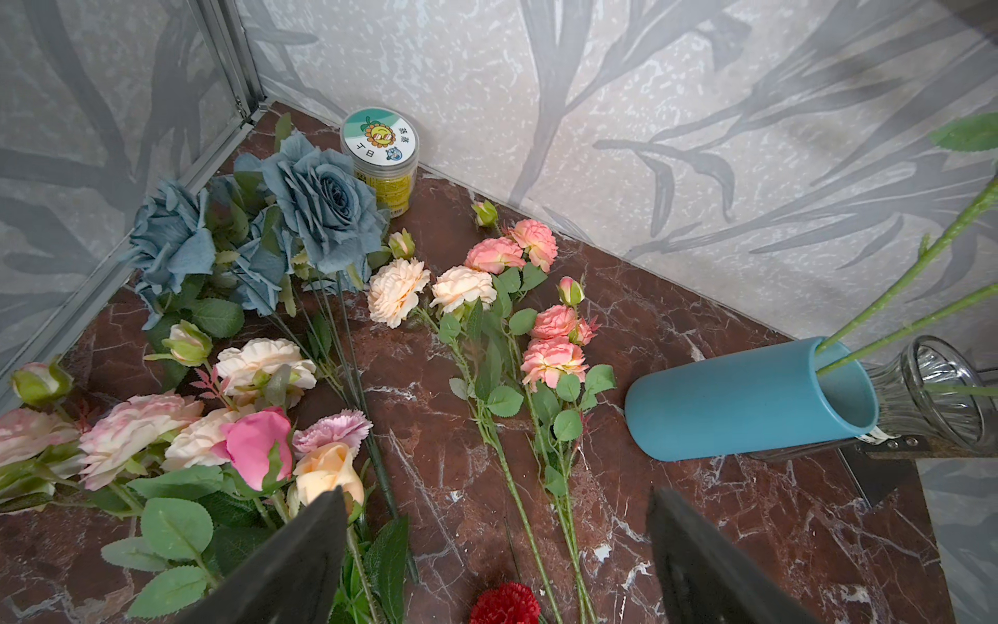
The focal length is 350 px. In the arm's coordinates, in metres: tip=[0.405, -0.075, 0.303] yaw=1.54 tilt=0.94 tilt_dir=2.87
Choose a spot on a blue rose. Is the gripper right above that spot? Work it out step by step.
Blue rose: at (327, 204)
Where the gripper would land: (404, 490)
Gap right in the picture ≈ -0.091 m
Gap up in the picture ≈ 0.193 m
Picture right, in the arm's axes = (cos(yaw), sin(yaw)) = (cos(1.54), sin(1.54)) = (0.031, 1.000)
Picture up, in the arm's axes = (-sin(yaw), cos(yaw)) = (-1.000, 0.031)
Move = gap right · picture right + gap up · picture up = -0.091 · (0.031, 1.000) + 0.193 · (-1.000, 0.031) = (-0.196, -0.085) m
New position = tip + move = (0.405, -0.075) + (-0.196, -0.085) = (0.209, -0.160) m
Length of the move = √((-0.196)² + (-0.085)²) = 0.214 m
Lined up (within 0.02 m)? 0.214 ≥ 0.02, so no
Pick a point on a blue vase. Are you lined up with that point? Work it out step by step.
Blue vase: at (746, 401)
Where the gripper would land: (404, 490)
Gap right in the picture ≈ 0.269 m
Gap up in the picture ≈ 0.065 m
Picture right, in the arm's axes = (cos(yaw), sin(yaw)) = (cos(1.54), sin(1.54)) = (0.031, 1.000)
Picture up, in the arm's axes = (-sin(yaw), cos(yaw)) = (-1.000, 0.031)
Move = gap right · picture right + gap up · picture up = 0.269 · (0.031, 1.000) + 0.065 · (-1.000, 0.031) = (-0.057, 0.271) m
New position = tip + move = (0.405, -0.075) + (-0.057, 0.271) = (0.348, 0.196) m
Length of the move = √((-0.057)² + 0.271²) = 0.277 m
Lined up (within 0.02 m)? 0.277 ≥ 0.02, so no
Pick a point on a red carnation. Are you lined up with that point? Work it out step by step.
Red carnation: at (507, 605)
Where the gripper would land: (404, 490)
Gap right in the picture ≈ 0.093 m
Gap up in the picture ≈ -0.083 m
Picture right, in the arm's axes = (cos(yaw), sin(yaw)) = (cos(1.54), sin(1.54)) = (0.031, 1.000)
Picture up, in the arm's axes = (-sin(yaw), cos(yaw)) = (-1.000, 0.031)
Move = gap right · picture right + gap up · picture up = 0.093 · (0.031, 1.000) + (-0.083) · (-1.000, 0.031) = (0.086, 0.090) m
New position = tip + move = (0.405, -0.075) + (0.086, 0.090) = (0.491, 0.015) m
Length of the move = √(0.086² + 0.090²) = 0.124 m
Lined up (within 0.02 m)? 0.124 ≥ 0.02, so no
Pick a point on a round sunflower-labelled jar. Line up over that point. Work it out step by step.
Round sunflower-labelled jar: at (379, 139)
Where the gripper would land: (404, 490)
Gap right in the picture ≈ -0.068 m
Gap up in the picture ≈ 0.327 m
Picture right, in the arm's axes = (cos(yaw), sin(yaw)) = (cos(1.54), sin(1.54)) = (0.031, 1.000)
Picture up, in the arm's axes = (-sin(yaw), cos(yaw)) = (-1.000, 0.031)
Move = gap right · picture right + gap up · picture up = -0.068 · (0.031, 1.000) + 0.327 · (-1.000, 0.031) = (-0.329, -0.058) m
New position = tip + move = (0.405, -0.075) + (-0.329, -0.058) = (0.076, -0.133) m
Length of the move = √((-0.329)² + (-0.058)²) = 0.334 m
Lined up to begin with (within 0.02 m)? 0.334 ≥ 0.02, so no
